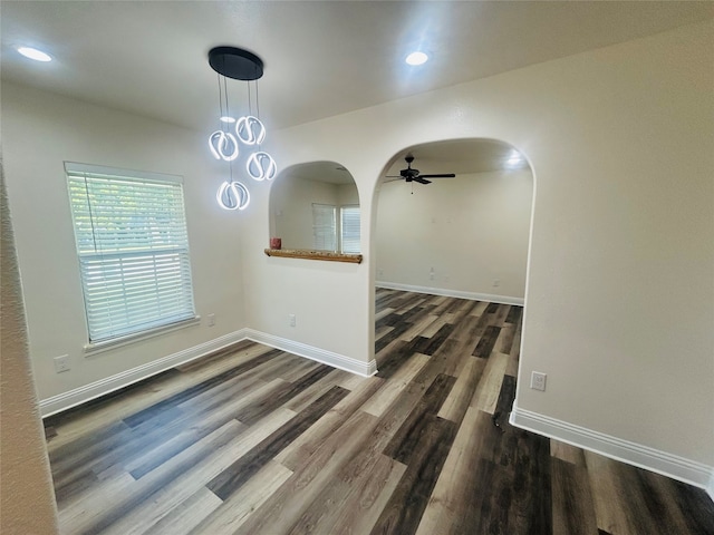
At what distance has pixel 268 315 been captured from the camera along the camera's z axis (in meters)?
3.65

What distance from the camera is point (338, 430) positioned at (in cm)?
220

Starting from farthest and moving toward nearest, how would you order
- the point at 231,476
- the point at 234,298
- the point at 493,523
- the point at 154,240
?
the point at 234,298
the point at 154,240
the point at 231,476
the point at 493,523

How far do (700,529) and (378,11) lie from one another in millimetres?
3074

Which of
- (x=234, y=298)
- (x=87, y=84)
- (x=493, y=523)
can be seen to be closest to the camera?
(x=493, y=523)

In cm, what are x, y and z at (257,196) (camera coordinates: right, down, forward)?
(-117, -83, 348)

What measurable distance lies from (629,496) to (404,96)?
304 centimetres

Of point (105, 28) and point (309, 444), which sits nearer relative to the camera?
point (105, 28)

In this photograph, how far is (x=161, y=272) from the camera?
3.01 metres

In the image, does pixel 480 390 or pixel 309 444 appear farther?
pixel 480 390

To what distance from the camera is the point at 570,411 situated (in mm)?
2082

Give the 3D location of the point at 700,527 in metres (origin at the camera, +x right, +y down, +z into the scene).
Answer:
(1.76, 1.34, 1.52)

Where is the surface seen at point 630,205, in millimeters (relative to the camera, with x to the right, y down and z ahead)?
(1663, -376, 1801)

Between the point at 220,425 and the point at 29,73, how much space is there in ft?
9.06

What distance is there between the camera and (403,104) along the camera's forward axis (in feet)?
8.09

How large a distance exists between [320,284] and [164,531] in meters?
2.11

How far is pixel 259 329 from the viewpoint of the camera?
3.78 m

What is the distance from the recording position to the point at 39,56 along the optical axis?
1.79 meters

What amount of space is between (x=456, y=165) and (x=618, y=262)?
353 cm

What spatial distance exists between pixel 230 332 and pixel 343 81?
10.0 ft

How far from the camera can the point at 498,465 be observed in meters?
1.90

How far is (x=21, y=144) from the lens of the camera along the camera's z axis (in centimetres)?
216

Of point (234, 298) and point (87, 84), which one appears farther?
point (234, 298)
